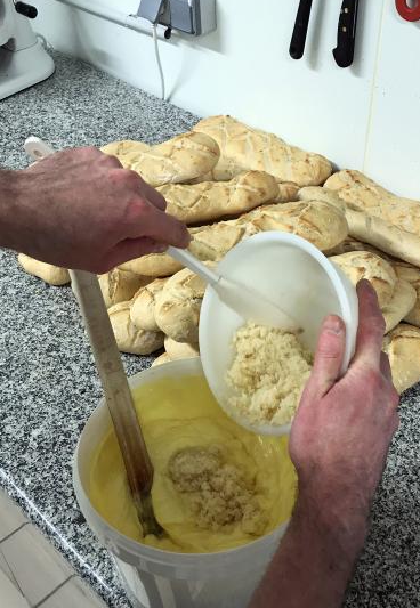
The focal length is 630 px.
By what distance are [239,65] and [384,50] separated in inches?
13.2

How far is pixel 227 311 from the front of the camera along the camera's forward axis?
604 millimetres

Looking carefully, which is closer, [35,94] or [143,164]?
[143,164]

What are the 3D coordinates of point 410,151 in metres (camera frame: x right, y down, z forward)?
(0.32, -0.25, 1.01)

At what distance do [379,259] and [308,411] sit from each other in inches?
15.5

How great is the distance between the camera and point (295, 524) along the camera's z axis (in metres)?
0.44

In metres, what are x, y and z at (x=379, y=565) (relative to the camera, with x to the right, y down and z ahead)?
(0.17, 0.26, 0.62)

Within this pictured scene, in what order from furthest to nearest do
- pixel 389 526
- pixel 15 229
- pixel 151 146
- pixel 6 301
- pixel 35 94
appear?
pixel 35 94 > pixel 151 146 > pixel 6 301 > pixel 389 526 > pixel 15 229

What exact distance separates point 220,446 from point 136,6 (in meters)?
1.05

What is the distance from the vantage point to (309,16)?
102 centimetres

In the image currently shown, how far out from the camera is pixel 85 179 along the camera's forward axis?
0.56 metres

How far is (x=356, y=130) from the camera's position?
108 centimetres

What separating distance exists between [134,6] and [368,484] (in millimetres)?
1218

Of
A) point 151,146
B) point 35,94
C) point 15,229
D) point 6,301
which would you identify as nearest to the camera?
point 15,229

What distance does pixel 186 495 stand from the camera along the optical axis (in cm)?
62

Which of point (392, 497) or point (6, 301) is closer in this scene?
point (392, 497)

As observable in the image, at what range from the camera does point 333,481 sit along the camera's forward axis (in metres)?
0.44

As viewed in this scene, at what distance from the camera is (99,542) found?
23.6 inches

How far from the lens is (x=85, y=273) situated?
0.55 metres

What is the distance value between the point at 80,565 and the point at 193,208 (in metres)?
0.49

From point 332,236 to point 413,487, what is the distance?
1.08 ft

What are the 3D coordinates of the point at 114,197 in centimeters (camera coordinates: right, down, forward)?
(-8, -9, 55)

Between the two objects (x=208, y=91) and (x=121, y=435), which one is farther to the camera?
(x=208, y=91)
